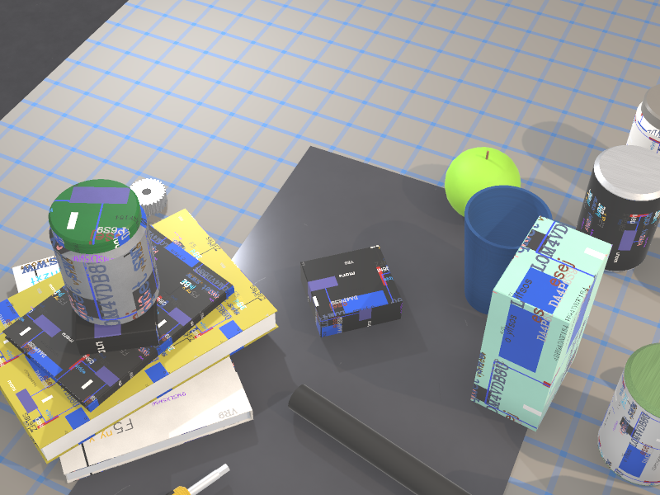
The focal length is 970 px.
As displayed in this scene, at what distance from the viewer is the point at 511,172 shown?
976 mm

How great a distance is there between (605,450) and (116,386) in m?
0.417

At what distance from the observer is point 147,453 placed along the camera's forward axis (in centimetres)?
83.6

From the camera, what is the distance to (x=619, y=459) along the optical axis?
0.806 metres

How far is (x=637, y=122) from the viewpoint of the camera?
0.957 m

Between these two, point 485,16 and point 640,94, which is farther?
point 485,16

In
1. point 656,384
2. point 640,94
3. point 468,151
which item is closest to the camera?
point 656,384

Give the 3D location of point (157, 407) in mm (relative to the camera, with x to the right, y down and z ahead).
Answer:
(-151, 140, 849)

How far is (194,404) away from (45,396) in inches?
4.95

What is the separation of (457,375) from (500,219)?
153mm

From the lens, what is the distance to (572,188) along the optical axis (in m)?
1.051

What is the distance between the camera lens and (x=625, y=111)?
1.134m

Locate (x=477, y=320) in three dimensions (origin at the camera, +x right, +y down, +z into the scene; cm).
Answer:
(14.1, 7.0, 93.2)

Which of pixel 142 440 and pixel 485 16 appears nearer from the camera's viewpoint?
pixel 142 440

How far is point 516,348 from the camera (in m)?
0.788

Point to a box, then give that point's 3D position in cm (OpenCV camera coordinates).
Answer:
(538,320), at (16.0, 5.6, 75.0)

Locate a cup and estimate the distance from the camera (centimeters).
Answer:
(498, 225), 92.6 centimeters

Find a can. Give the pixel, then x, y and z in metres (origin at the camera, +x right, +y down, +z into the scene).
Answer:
[623,204], at (0.271, -0.040, 0.899)

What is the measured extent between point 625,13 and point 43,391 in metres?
0.873

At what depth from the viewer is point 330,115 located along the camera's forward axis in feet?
3.705
